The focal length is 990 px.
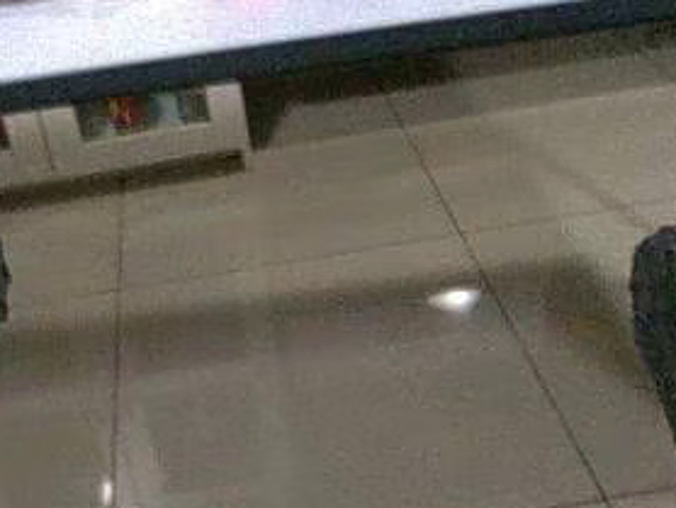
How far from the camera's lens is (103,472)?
119.4cm

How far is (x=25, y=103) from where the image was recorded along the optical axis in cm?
50.7

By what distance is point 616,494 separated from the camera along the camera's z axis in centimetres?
110.7

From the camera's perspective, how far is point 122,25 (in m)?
0.54

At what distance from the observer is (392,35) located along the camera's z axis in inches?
20.03

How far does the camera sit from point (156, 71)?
504mm

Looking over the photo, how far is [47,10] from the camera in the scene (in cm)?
57.9

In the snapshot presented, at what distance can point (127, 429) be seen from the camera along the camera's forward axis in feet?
4.10
